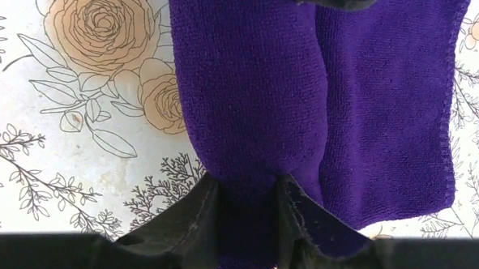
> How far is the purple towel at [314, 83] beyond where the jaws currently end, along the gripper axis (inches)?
0.5 inches.
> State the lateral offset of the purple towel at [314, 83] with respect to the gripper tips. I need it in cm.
2.4 centimetres right.
